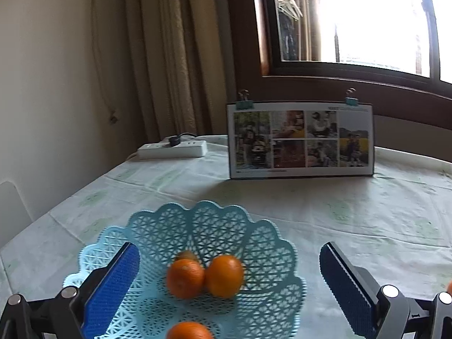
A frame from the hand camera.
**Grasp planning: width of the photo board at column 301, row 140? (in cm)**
About 14.1cm.

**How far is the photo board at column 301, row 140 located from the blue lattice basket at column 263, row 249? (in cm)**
About 25.7cm.

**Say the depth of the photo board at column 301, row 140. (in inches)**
About 15.8in.

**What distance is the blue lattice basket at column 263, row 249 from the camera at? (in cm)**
About 21.8cm.

